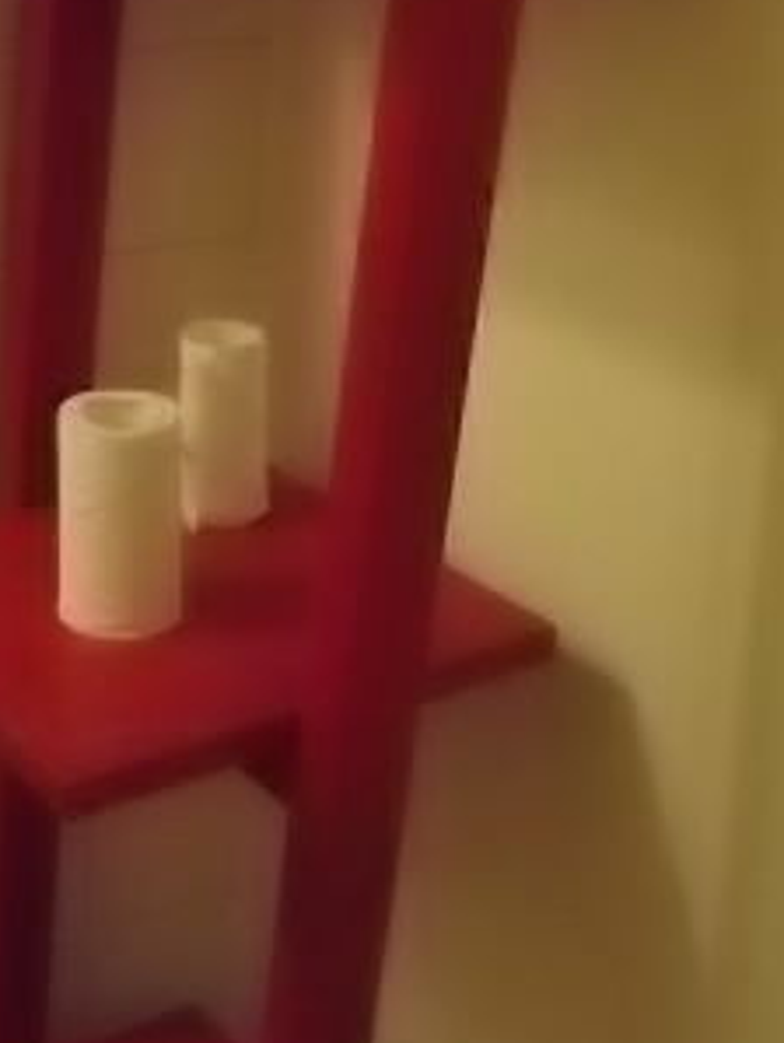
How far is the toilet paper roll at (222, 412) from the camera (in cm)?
89.5
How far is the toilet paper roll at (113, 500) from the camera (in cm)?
78.1
